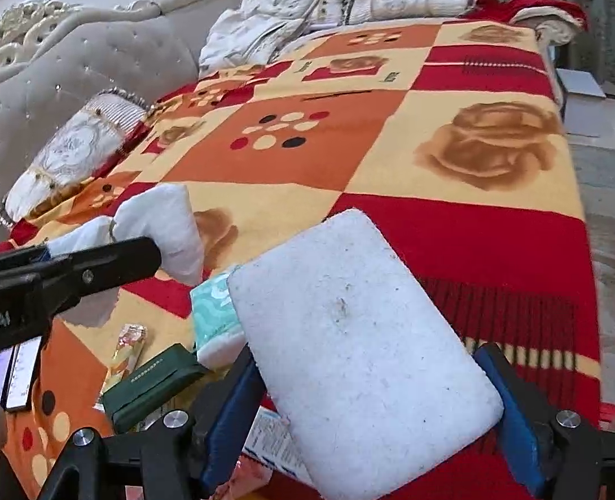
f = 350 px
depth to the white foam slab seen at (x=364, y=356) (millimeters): 92
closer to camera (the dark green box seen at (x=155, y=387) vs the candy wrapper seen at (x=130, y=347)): dark green box
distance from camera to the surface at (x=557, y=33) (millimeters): 763
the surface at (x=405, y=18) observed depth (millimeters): 1275
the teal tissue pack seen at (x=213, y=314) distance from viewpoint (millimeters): 244
